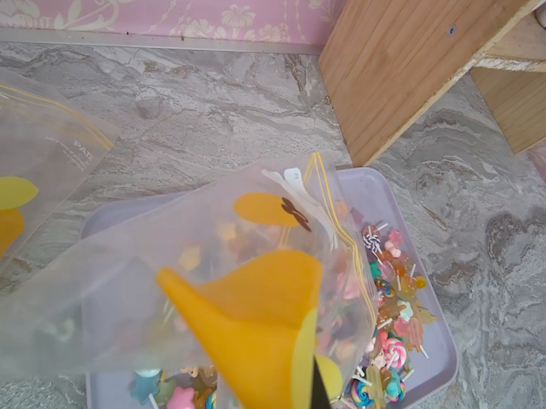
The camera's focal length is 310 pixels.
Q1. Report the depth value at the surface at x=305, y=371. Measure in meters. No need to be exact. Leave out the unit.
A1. 0.08

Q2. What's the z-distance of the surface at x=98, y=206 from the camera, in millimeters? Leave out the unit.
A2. 339

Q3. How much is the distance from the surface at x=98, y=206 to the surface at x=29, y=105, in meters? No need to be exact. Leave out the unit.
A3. 0.10

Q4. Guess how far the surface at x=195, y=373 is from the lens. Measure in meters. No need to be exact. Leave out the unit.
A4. 0.30

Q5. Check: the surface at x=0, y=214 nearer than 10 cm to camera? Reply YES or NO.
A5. NO

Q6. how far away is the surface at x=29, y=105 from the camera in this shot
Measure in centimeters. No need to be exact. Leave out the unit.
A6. 29

